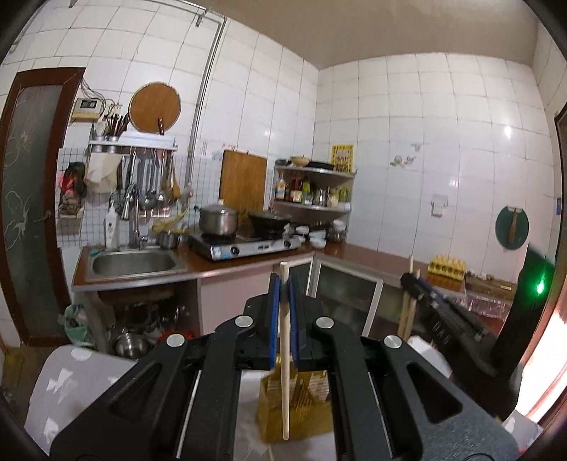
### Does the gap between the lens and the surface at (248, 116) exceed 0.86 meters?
yes

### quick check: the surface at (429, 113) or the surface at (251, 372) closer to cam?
surface at (251, 372)

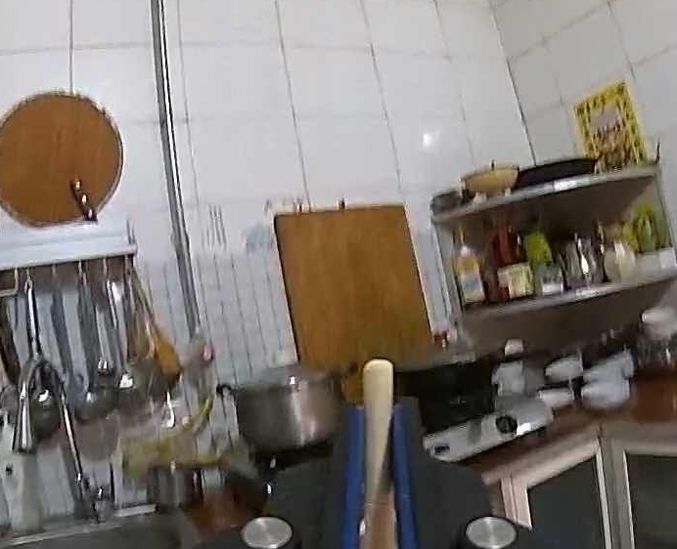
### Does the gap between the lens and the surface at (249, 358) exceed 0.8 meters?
yes

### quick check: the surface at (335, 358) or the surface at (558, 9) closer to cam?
surface at (335, 358)

